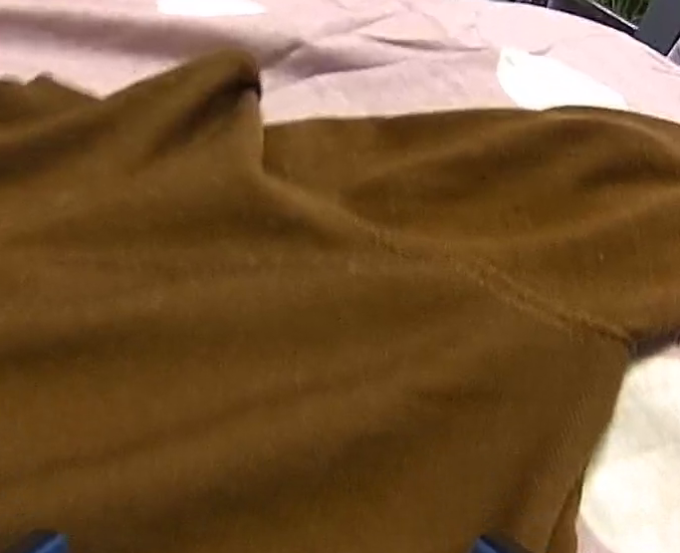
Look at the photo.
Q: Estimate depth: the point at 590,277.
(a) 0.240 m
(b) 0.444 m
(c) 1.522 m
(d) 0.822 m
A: (a)
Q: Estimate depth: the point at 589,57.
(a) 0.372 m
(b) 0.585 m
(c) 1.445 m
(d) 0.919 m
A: (a)
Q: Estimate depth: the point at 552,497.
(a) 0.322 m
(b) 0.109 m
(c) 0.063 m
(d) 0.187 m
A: (d)
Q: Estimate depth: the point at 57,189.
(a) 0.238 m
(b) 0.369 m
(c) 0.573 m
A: (a)
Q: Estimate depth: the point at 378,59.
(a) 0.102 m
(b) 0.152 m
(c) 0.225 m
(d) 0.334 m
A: (d)
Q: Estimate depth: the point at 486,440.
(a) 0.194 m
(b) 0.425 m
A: (a)
